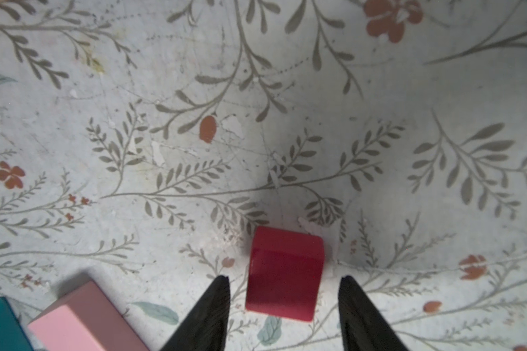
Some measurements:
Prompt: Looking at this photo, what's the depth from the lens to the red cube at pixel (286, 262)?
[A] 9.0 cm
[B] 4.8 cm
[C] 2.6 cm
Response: A

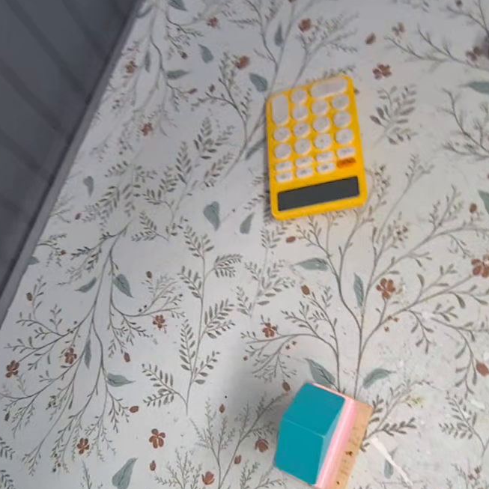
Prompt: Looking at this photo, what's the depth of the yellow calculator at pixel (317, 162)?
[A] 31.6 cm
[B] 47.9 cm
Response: B

